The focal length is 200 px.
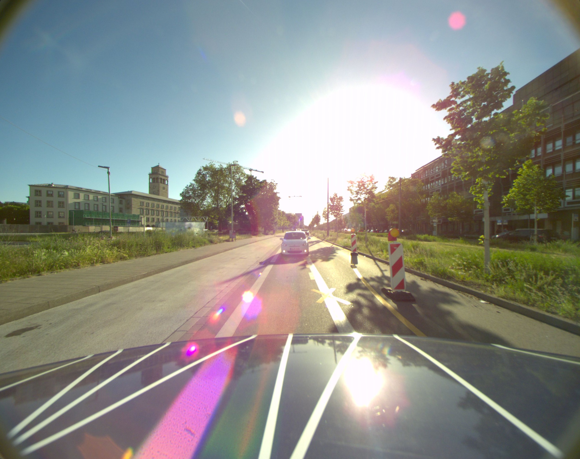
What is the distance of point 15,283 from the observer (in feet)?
17.5

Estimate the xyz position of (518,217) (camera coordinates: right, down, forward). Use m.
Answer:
(34.68, -2.22, 31.04)

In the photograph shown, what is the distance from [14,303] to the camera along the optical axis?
4130 mm

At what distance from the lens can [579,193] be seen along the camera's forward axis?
93.9 ft

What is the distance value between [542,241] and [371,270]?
52.5 feet

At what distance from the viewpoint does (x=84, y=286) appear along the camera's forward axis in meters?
5.34

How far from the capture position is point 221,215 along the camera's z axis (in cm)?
6896

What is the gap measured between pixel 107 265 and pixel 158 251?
11.1 ft

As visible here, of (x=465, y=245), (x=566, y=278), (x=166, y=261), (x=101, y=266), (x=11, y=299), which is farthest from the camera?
(x=465, y=245)

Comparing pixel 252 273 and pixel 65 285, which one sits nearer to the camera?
pixel 65 285

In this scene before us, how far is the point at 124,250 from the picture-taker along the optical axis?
30.3ft

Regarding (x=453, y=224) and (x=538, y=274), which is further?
(x=453, y=224)

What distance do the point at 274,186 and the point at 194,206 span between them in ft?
80.9

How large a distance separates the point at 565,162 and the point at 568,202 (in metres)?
6.04

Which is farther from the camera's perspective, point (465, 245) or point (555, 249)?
point (465, 245)

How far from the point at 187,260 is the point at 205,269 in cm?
183

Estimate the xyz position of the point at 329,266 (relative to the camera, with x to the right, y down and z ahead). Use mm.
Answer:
(1733, 1561, 9251)

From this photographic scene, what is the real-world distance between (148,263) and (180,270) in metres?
1.84

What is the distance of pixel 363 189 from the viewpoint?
14664 millimetres

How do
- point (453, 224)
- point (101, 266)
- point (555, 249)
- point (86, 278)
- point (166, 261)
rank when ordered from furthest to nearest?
1. point (453, 224)
2. point (555, 249)
3. point (166, 261)
4. point (101, 266)
5. point (86, 278)

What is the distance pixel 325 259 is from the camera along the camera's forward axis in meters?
11.1

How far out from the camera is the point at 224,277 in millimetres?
7316

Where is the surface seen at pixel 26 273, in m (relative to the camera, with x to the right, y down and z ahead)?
(-7.66, 1.21, 5.89)
